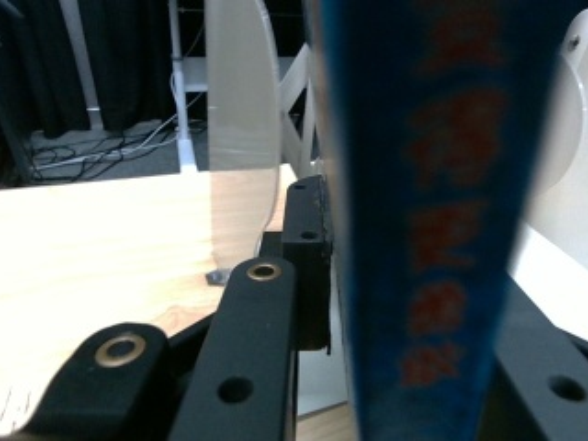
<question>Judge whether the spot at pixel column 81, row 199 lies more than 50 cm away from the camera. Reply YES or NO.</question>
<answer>NO</answer>
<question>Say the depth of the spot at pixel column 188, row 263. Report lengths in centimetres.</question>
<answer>28.0 cm</answer>
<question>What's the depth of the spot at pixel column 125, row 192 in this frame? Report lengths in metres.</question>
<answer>0.349 m</answer>
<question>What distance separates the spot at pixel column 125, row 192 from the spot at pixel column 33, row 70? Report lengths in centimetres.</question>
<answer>150.2 cm</answer>
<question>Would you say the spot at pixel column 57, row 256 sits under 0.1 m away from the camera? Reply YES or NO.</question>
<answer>NO</answer>
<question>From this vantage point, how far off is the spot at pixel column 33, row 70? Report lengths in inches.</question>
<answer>59.4 in</answer>
